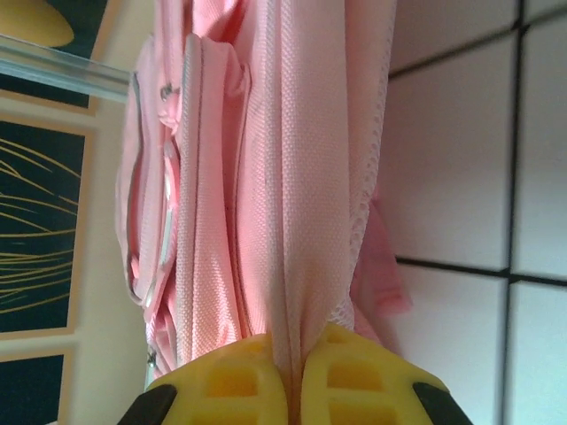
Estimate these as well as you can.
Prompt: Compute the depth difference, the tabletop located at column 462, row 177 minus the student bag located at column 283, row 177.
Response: Approximately 7.9 centimetres

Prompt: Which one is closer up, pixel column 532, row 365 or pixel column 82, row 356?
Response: Pixel column 532, row 365

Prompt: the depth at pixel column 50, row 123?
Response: Approximately 53.1 centimetres

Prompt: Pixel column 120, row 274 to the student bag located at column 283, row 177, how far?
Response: Approximately 58.6 centimetres

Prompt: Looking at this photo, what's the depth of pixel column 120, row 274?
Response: Approximately 58.5 centimetres

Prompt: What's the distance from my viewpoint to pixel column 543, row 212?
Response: Approximately 13.0 centimetres

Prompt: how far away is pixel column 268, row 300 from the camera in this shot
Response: Approximately 7.6 centimetres

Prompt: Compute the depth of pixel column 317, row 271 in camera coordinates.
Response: Approximately 7.7 centimetres

